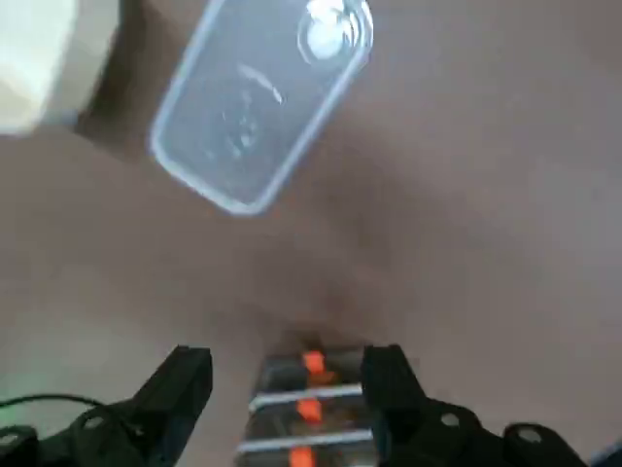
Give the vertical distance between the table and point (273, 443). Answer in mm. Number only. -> 104
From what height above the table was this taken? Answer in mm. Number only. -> 309
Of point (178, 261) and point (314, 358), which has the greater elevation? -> point (314, 358)
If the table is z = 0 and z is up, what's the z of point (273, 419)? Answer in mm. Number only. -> 74
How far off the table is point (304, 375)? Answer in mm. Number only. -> 31
